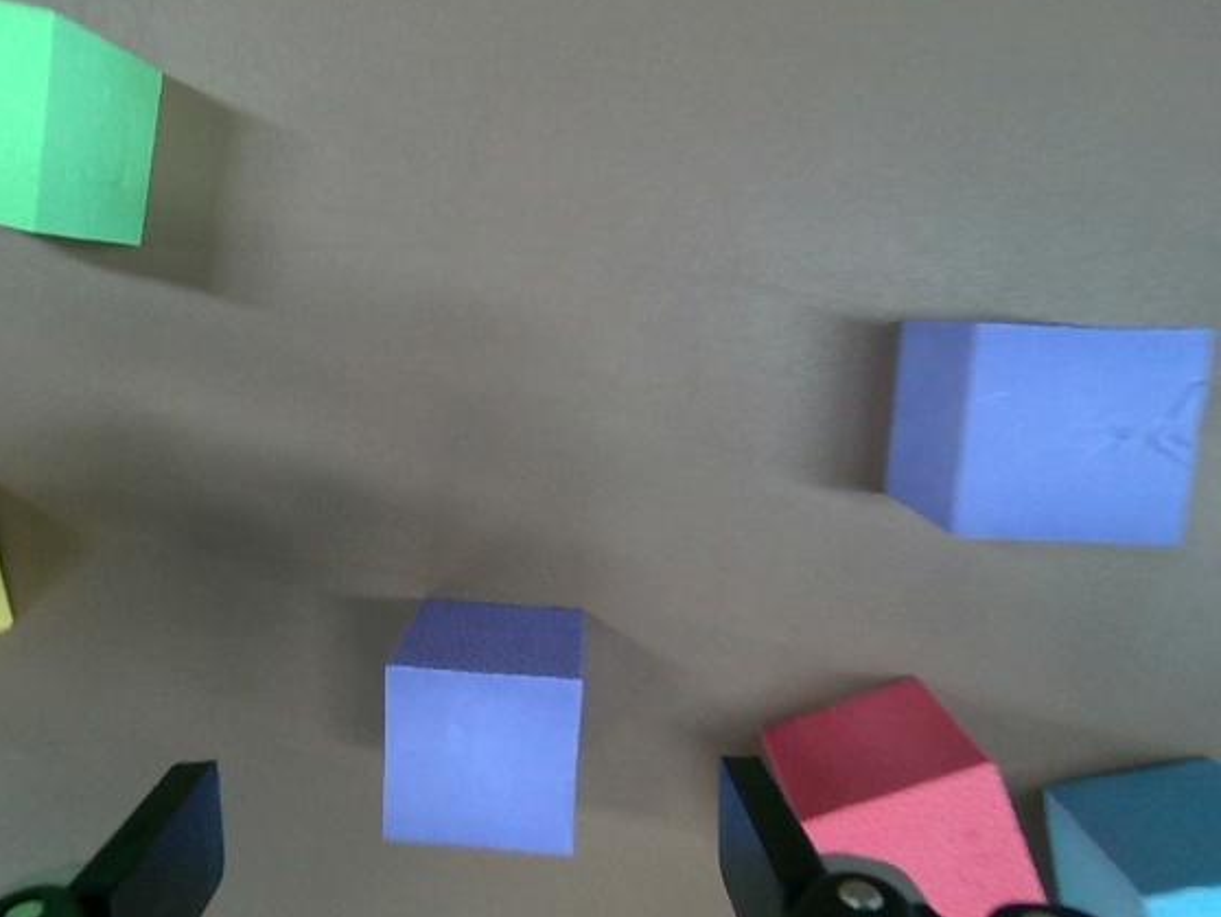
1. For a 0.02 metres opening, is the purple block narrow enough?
nope
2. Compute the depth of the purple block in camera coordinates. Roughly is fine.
0.25 metres
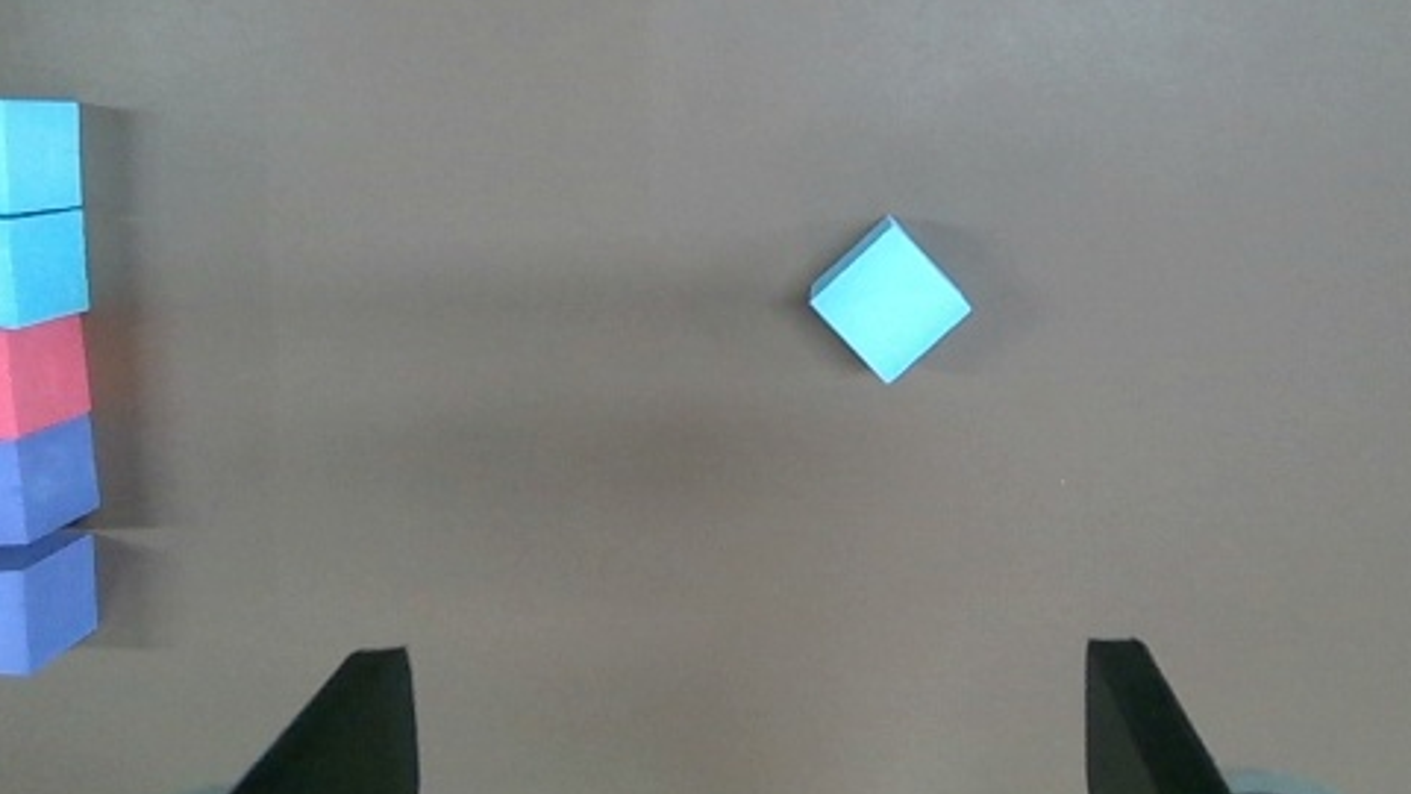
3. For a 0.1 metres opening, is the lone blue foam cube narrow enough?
yep
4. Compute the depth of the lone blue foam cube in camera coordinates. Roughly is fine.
0.59 metres
